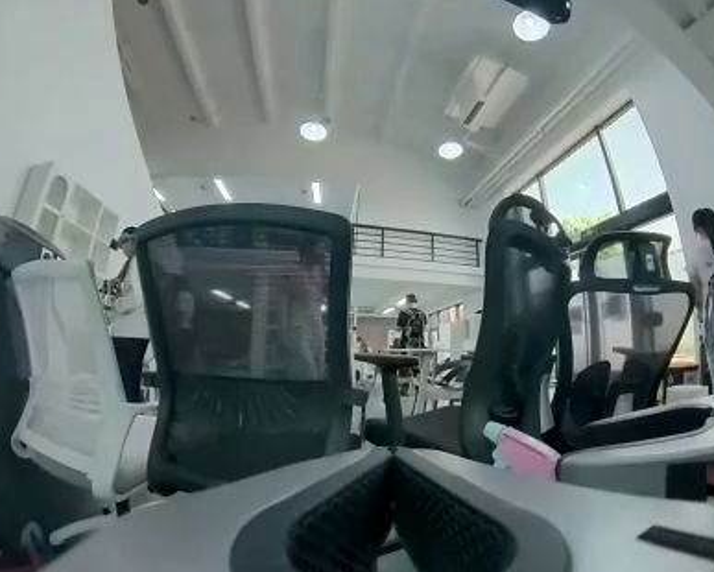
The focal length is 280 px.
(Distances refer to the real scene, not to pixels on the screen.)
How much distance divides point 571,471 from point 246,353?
56.2 centimetres

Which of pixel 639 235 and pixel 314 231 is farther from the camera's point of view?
pixel 639 235

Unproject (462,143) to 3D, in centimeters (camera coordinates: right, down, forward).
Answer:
(200.5, -285.9, 499.9)

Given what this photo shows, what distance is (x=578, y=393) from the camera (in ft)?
2.377

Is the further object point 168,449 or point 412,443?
point 412,443

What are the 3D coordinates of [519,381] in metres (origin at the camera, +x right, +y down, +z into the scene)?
(0.418, 0.243, 0.625)

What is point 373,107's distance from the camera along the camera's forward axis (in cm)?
485.5

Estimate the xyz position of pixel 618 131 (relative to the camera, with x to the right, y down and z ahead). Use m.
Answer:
(3.666, -2.341, 2.786)

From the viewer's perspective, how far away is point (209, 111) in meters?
4.855

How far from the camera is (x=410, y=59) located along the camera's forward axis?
3.700 meters

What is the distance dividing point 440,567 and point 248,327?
0.534 metres

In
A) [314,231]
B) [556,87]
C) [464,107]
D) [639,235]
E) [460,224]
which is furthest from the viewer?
[460,224]

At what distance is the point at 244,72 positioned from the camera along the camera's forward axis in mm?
4360

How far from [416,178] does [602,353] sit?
566.3cm

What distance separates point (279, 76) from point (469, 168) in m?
4.222

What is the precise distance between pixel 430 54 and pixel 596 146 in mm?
2932

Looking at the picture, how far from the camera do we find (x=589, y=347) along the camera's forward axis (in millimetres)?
693

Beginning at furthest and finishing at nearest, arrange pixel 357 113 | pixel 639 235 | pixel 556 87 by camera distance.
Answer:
pixel 357 113
pixel 556 87
pixel 639 235

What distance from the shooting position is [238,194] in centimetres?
589.7

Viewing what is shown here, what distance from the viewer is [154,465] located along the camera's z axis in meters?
0.464

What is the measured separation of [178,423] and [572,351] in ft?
3.670

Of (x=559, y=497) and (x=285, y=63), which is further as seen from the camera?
(x=285, y=63)

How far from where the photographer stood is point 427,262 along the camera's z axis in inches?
219.96
